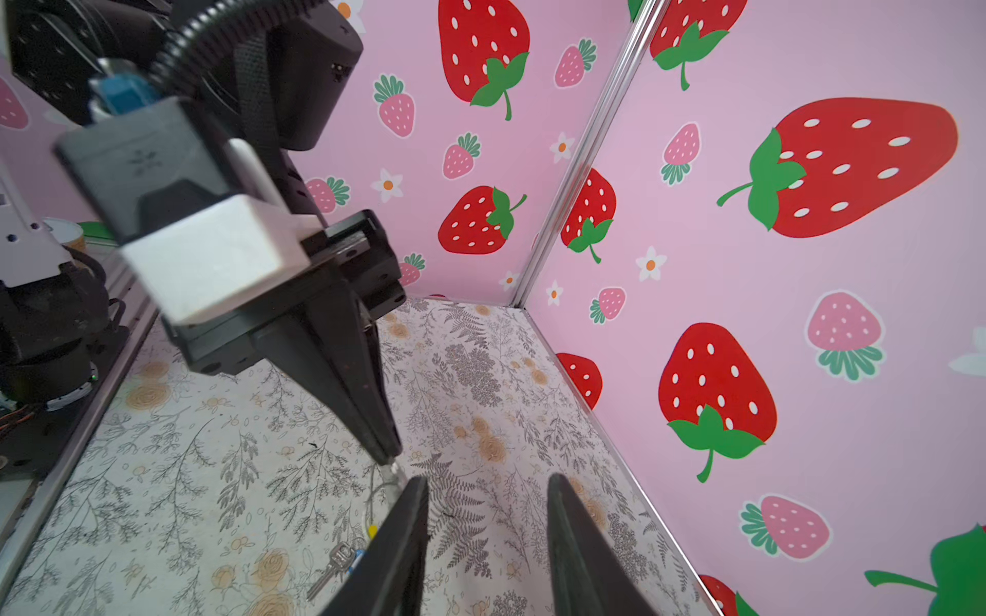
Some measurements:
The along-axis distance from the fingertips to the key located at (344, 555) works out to 154 millimetres.
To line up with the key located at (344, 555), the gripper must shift left.
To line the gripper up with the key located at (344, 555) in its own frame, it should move 150 millimetres left and 305 millimetres down.
